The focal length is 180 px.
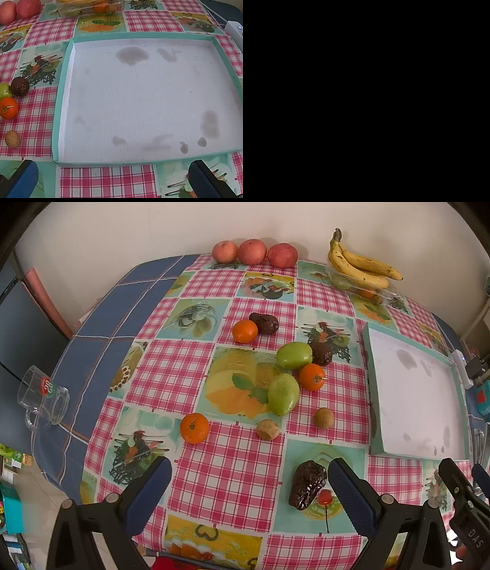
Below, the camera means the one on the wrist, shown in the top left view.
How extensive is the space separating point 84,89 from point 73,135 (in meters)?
0.078

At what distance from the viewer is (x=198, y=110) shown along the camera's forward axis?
0.256 metres

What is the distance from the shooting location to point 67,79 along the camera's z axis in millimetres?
284

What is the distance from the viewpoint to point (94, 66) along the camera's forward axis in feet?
1.010

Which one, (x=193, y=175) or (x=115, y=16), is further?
(x=115, y=16)

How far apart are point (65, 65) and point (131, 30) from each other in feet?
0.554

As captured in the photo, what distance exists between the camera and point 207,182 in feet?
0.252

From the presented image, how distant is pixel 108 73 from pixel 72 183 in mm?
181

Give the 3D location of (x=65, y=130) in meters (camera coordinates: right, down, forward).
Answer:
(-0.080, 0.045, 0.240)

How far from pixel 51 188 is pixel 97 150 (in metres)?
0.081

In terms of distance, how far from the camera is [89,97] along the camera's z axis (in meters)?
0.271

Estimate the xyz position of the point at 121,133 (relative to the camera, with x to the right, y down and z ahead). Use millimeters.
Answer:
(0, 47, 238)

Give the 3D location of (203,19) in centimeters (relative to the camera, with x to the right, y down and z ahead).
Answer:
(22.9, -22.2, 41.9)

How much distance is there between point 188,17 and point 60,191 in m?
0.480

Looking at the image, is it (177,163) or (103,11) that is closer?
(177,163)

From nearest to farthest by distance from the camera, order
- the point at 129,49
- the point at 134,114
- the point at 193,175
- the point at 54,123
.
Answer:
the point at 193,175, the point at 54,123, the point at 134,114, the point at 129,49

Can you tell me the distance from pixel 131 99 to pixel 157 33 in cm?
14.7

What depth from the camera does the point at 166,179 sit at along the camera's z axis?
20.2cm

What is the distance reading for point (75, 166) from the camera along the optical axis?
0.205 metres

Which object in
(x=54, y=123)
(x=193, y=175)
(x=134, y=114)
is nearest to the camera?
(x=193, y=175)

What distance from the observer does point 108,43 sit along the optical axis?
330 mm

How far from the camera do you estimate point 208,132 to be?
0.236 meters

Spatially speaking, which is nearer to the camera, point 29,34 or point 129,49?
point 129,49
